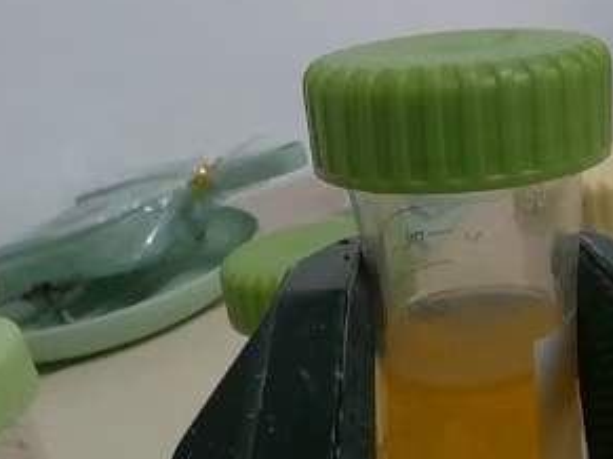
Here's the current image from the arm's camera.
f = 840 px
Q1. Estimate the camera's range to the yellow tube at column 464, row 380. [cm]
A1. 9 cm.

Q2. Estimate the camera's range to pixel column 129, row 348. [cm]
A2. 44 cm.

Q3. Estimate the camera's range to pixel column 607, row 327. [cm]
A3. 8 cm.

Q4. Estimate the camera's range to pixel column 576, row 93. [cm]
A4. 8 cm.

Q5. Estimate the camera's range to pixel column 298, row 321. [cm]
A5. 8 cm.

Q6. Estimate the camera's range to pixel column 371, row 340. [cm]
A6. 9 cm.

